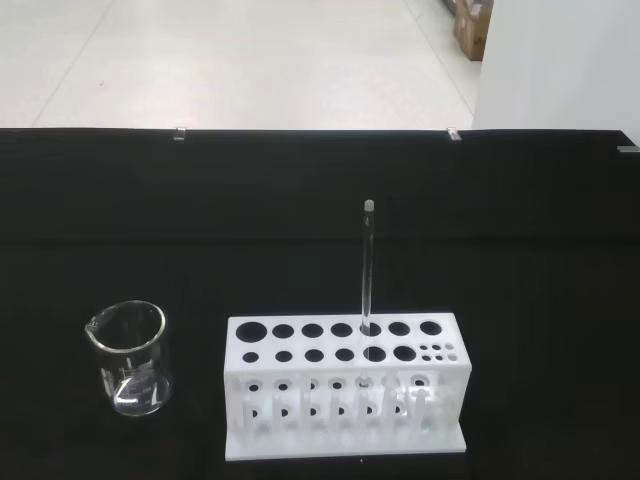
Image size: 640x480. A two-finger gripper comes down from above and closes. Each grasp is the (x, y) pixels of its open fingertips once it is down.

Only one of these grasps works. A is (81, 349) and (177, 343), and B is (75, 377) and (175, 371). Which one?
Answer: A

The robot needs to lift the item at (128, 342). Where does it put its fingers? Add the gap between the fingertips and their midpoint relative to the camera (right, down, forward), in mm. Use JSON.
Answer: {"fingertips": [[80, 356], [177, 332]], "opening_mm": 90, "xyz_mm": [-185, 100, 592]}

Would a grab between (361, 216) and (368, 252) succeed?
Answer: Yes

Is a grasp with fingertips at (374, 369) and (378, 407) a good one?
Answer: No

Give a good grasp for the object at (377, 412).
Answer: [[355, 223], [358, 244]]

